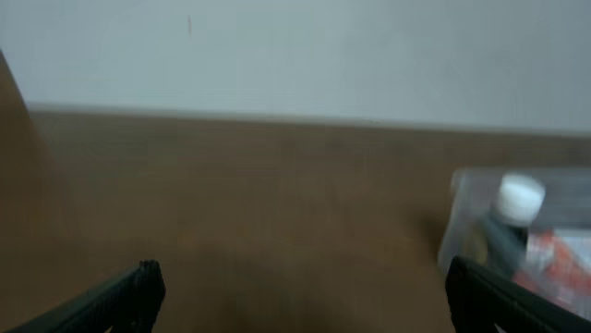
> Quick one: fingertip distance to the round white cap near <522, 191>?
22.0 cm
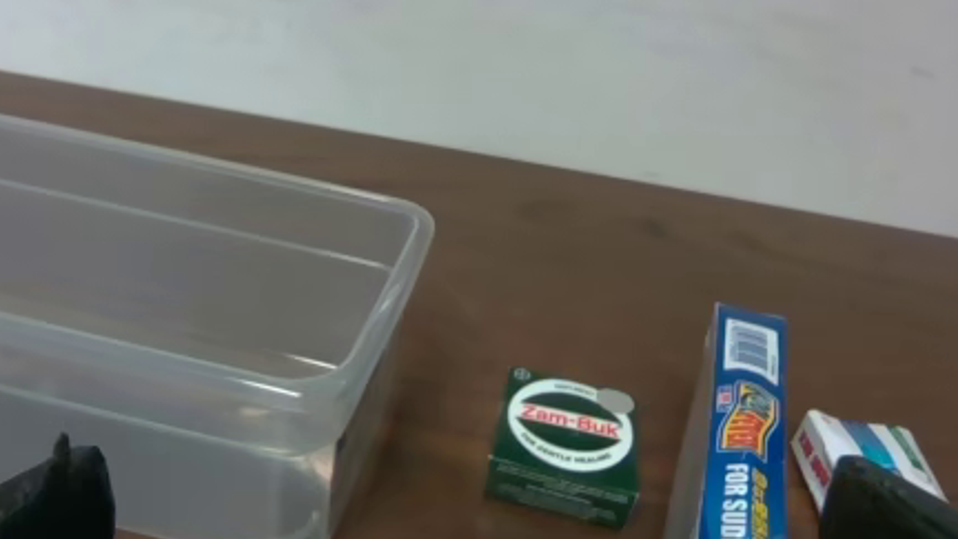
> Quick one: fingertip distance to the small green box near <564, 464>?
21.3 cm
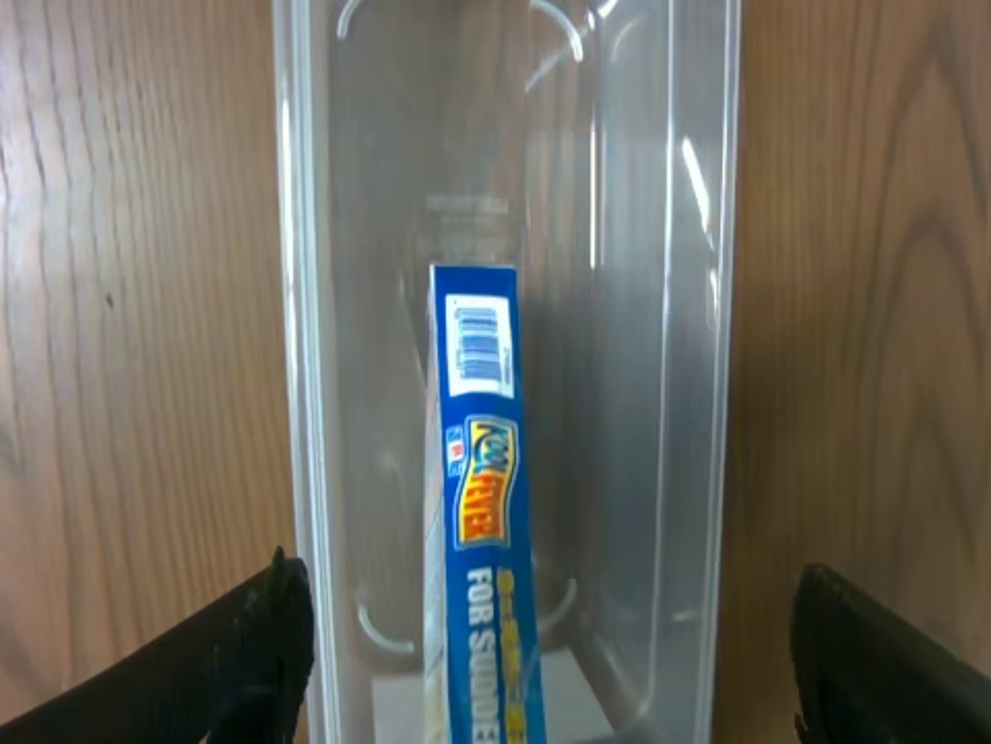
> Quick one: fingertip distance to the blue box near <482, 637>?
6.6 cm
